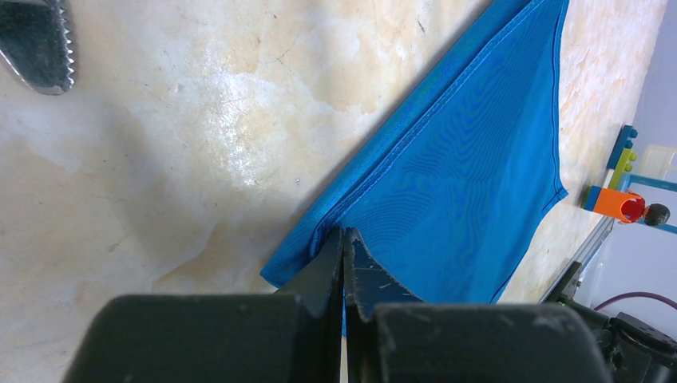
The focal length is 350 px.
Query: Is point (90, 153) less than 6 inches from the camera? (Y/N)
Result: Y.
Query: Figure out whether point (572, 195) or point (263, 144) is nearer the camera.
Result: point (263, 144)
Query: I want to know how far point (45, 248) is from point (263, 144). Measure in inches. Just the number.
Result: 2.5
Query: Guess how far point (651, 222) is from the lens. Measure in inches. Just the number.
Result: 16.2
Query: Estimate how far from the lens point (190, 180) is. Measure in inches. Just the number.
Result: 4.1
